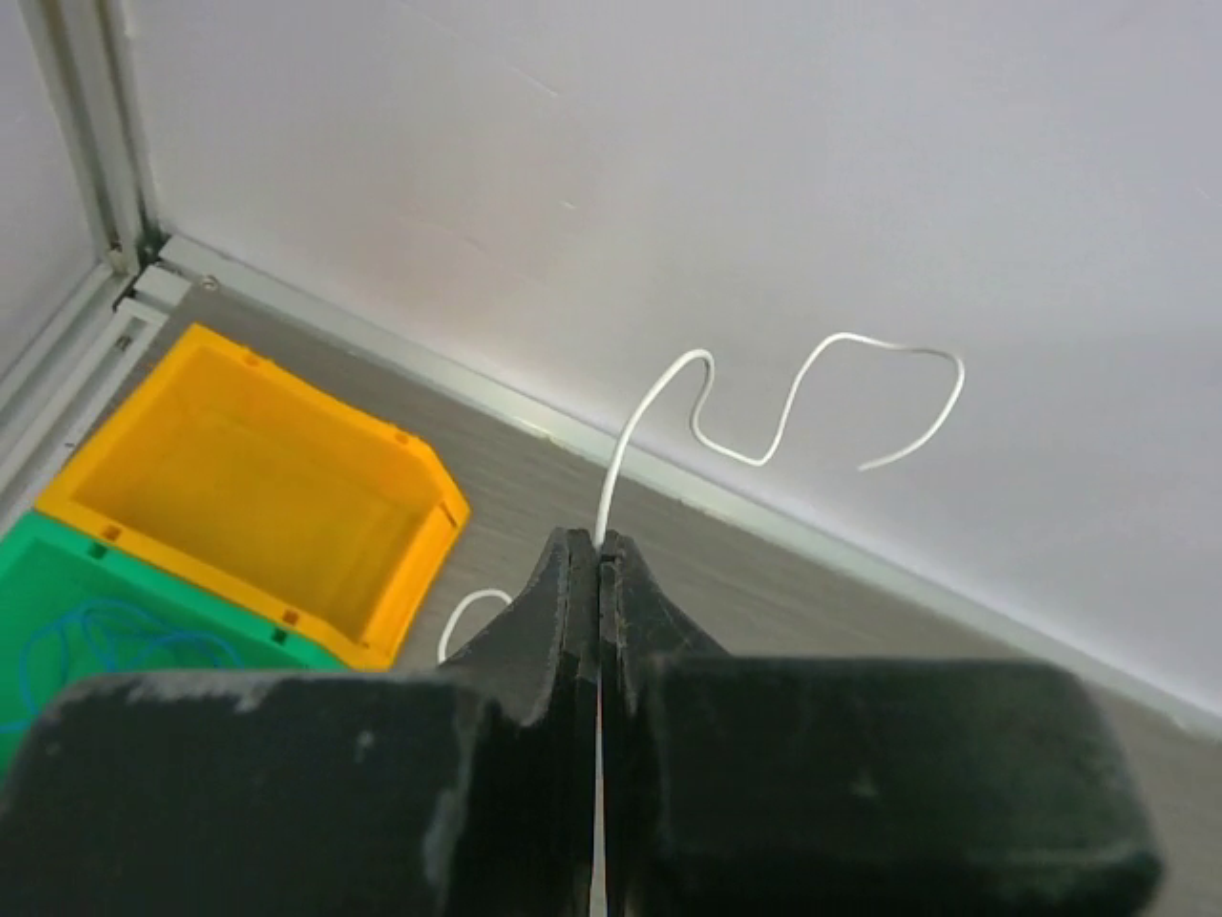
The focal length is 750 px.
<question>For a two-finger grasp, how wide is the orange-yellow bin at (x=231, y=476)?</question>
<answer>Around 4.6 in.</answer>
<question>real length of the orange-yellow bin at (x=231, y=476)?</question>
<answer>Around 7.2 in.</answer>
